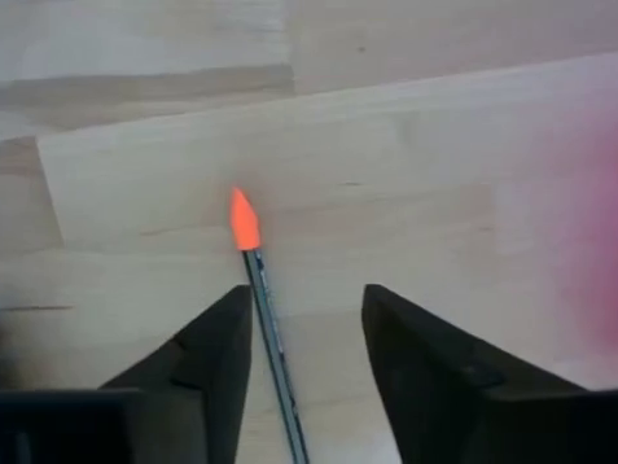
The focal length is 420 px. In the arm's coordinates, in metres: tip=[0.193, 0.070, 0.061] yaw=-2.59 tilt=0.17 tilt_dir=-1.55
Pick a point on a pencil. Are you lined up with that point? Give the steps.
Pencil: at (261, 289)
Spot straight below the gripper: (273, 241)
Error right in the image ≈ -0.006 m
Error up in the image ≈ -0.021 m
Image right, in the arm's axes = (cos(yaw), sin(yaw)) = (cos(-2.59), sin(-2.59)) = (-0.852, -0.524)
Image up, in the arm's axes = (-sin(yaw), cos(yaw)) = (0.524, -0.852)
Move = error right × image right + error up × image up = -0.006 × (-0.852, -0.524) + (-0.021) × (0.524, -0.852) = (-0.006, 0.021) m
Target = tip + move = (0.193, 0.070) + (-0.006, 0.021) = (0.187, 0.091) m
Distance to move = √((-0.006)² + 0.021²) = 0.022 m
Lined up (within 0.02 m)? 0.022 ≥ 0.02, so no
